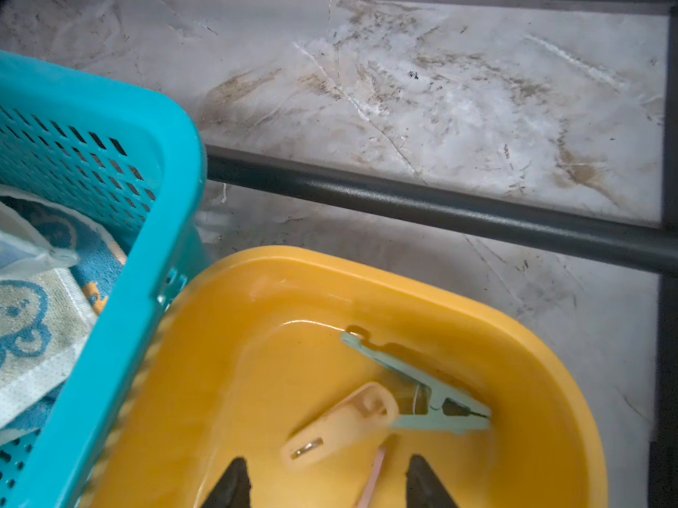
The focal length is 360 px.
In this image, how far are the gripper's fingertips from the basket located at [168, 179] in centimetres? Tell me briefly.

roughly 9.7cm

Along the line the hand is pointing, how far ahead of the fingertips does the tray located at [558, 397] lie in centimetres? Tell me briefly.

Close to 3.1cm.

The tray located at [558, 397] sideways from the fingers: how far in centimetres? Tell me briefly.

About 7.9cm right.

